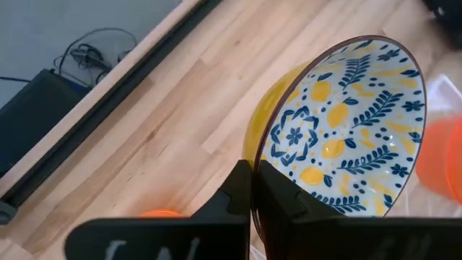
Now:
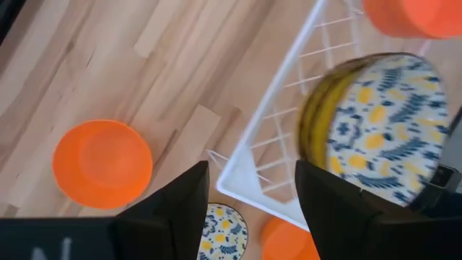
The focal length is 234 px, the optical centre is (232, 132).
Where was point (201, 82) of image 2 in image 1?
hidden
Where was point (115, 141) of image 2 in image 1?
hidden
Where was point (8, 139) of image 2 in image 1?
[73, 211]
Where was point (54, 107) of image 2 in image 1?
[121, 187]
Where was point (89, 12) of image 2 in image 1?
[173, 111]
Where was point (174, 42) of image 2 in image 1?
[236, 144]
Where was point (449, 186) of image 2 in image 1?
out of view
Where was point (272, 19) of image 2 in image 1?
hidden
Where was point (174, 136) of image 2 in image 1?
hidden
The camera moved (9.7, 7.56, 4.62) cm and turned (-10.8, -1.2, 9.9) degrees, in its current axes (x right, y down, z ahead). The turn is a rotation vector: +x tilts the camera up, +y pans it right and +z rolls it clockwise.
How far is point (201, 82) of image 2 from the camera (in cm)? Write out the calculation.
In image 1: hidden, so can't triangulate
Depth by eye ≈ 35.7 cm
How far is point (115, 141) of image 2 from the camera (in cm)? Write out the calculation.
In image 1: hidden, so can't triangulate
Depth by eye ≈ 33.7 cm
